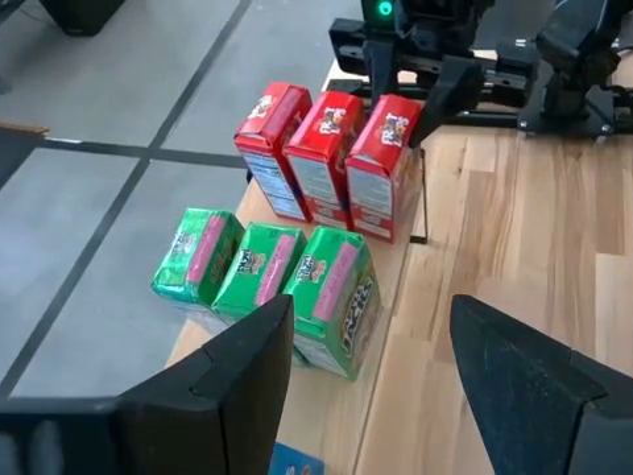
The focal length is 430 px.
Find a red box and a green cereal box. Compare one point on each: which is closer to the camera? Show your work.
Red box: pixel (273, 120), depth ≈ 36.6 cm
Green cereal box: pixel (331, 285), depth ≈ 27.2 cm
Comparison: 27.2 < 36.6
Closer to the camera: green cereal box
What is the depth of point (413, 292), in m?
0.550
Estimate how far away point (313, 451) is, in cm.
33.8
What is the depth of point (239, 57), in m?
2.425
